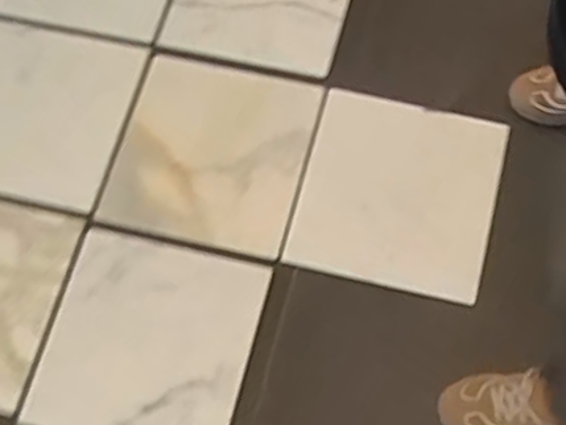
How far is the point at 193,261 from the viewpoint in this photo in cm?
137.5

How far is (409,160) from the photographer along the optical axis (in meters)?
1.388

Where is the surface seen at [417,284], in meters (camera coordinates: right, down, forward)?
(0.220, 0.118, 1.324)

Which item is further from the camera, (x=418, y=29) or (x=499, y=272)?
(x=418, y=29)

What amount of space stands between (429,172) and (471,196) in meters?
0.083

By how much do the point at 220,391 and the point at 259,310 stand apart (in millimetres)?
139

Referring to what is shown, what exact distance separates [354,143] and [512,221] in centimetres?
30.1

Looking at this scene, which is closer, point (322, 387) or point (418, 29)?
point (322, 387)

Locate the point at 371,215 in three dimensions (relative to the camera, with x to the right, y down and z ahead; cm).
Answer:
(14.9, 0.6, 136.6)

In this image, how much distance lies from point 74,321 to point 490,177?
2.382ft

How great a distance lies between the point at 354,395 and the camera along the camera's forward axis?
4.207 feet

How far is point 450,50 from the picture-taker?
143.4 centimetres

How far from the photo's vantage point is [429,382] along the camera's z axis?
1289 mm

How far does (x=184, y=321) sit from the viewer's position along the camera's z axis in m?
1.344

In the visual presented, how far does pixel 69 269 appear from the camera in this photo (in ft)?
4.617

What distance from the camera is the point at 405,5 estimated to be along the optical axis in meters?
1.472

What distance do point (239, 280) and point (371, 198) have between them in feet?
0.848

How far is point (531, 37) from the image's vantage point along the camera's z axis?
4.604 ft

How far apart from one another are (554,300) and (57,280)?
82.4cm

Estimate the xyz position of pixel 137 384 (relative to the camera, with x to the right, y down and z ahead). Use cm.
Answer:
(-22.5, 26.9, 131.4)

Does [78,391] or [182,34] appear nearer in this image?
[78,391]
